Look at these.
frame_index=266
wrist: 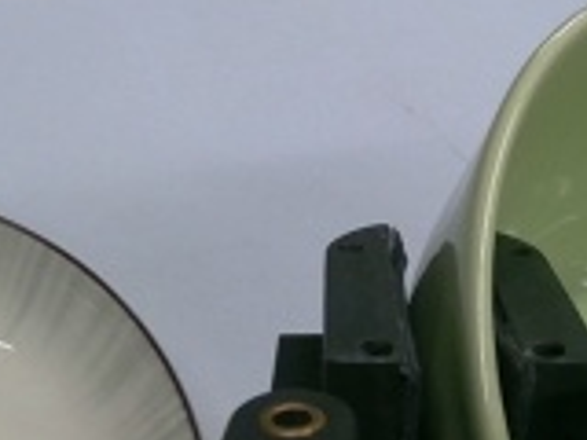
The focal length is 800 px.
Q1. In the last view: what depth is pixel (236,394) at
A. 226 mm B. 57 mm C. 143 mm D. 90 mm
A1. A

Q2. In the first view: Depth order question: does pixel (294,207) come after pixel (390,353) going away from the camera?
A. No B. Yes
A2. B

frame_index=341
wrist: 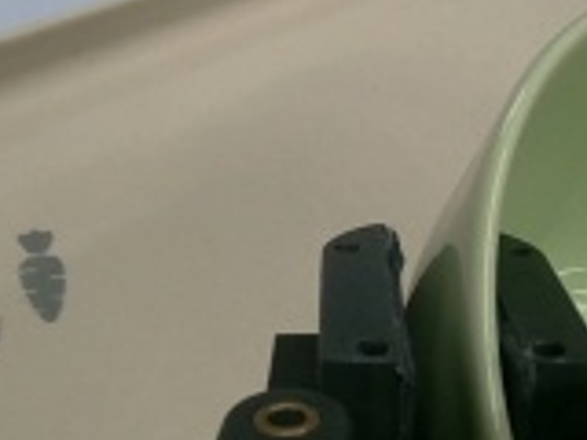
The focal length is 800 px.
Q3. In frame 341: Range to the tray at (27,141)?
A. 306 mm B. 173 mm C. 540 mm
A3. B

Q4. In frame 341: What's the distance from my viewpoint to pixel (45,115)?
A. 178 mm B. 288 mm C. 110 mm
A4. A

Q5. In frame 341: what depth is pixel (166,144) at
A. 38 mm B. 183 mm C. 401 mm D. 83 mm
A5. B

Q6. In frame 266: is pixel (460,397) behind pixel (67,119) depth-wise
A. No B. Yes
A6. A

